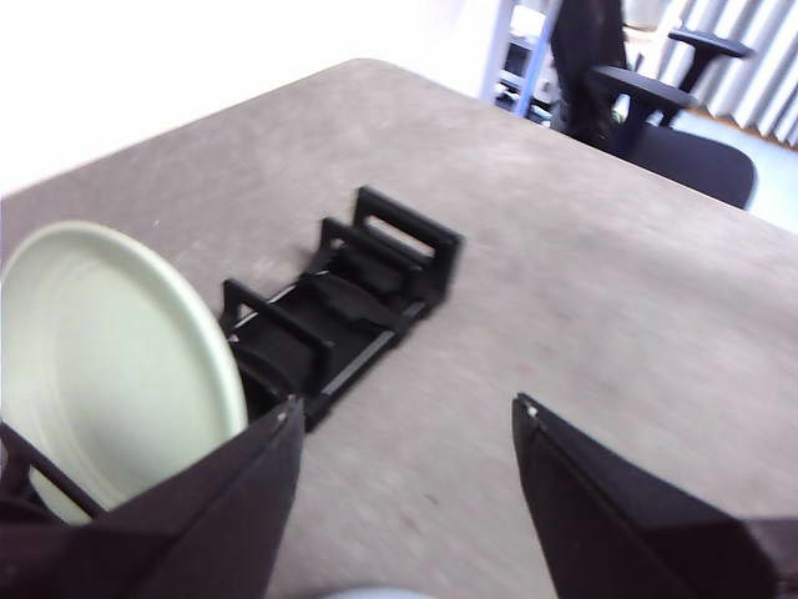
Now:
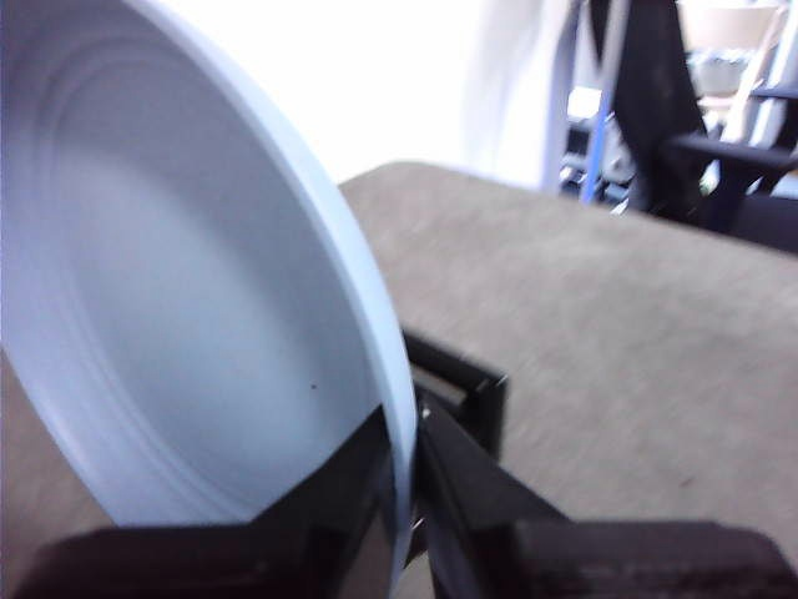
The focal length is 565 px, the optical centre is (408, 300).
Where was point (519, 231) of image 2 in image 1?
[467, 137]
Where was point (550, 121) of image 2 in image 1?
[495, 32]
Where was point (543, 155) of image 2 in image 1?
[485, 65]
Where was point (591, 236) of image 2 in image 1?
[523, 147]
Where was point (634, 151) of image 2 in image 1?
[561, 76]
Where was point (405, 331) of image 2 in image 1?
[394, 201]
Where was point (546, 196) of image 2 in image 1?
[487, 108]
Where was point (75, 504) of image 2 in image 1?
hidden
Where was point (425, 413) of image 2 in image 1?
on the gripper
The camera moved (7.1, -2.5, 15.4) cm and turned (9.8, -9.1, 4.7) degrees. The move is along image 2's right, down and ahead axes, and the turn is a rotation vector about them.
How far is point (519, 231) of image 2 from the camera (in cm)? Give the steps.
In image 1: (467, 137)
Lens distortion: small
Without the rotation = (467, 137) rotated by (-9.8, 9.1, -4.7) degrees = (547, 227)
Shift in x = 547 - 519 = 28 px
Pixels from centre = 547 - 408 = 139 px
Depth = (focal length · move right - pixels from centre · move ahead) / shift = (565 · 7.1 - 139 · 15.4) / 28 = (4011.5 - 2140.6) / 28 = 1870.9 / 28 = 66.8 cm
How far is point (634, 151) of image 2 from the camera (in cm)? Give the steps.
In image 1: (561, 76)
Lens distortion: small
Without the rotation = (561, 76) rotated by (-9.8, 9.1, -4.7) degrees = (636, 158)
Shift in y = 158 - 151 = 7 px, too small to triangulate
Depth ≈ 130.3 cm
